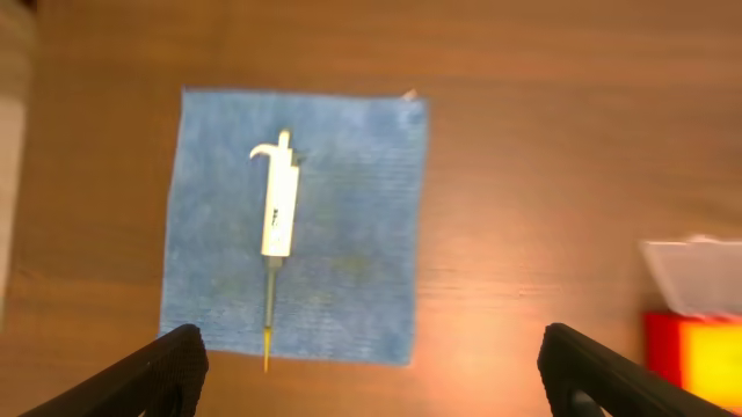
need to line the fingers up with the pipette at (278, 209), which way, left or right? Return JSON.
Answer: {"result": "left"}
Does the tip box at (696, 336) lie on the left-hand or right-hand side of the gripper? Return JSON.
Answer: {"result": "right"}
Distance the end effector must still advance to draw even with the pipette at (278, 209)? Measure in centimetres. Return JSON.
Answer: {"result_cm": 30.6}
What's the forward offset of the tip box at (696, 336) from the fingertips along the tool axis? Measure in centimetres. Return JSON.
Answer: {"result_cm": 22.3}
